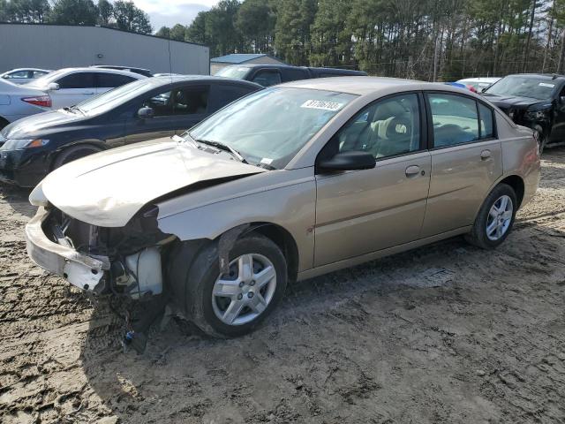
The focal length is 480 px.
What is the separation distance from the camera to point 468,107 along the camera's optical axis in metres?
4.58

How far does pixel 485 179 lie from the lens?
4590 millimetres

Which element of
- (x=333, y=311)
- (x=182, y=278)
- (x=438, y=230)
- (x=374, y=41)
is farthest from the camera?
(x=374, y=41)

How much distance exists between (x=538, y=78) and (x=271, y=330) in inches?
435

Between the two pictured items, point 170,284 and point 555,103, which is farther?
point 555,103

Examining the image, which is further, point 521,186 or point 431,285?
point 521,186

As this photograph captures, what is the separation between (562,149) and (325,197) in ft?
35.9

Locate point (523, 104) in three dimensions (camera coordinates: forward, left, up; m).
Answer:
(10.36, -5.18, 2.30)

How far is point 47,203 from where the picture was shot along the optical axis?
348 cm

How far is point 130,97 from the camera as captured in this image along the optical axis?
646 centimetres

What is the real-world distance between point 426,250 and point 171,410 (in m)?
3.26

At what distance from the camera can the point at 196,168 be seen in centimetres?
331

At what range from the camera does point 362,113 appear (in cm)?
372

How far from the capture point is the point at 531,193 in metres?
5.22

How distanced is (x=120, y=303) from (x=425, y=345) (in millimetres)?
2092

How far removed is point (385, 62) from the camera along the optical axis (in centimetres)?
5322

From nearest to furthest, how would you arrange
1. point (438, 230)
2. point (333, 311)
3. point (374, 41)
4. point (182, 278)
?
point (182, 278), point (333, 311), point (438, 230), point (374, 41)

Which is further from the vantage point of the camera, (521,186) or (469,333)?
(521,186)

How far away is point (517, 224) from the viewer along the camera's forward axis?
591 centimetres

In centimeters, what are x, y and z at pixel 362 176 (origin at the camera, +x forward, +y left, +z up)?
(362, -60, 27)

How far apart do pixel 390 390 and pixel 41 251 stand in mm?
2301

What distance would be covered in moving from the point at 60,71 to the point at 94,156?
728 centimetres

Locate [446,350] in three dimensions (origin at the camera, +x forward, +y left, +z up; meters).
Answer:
(3.25, -1.10, -0.93)
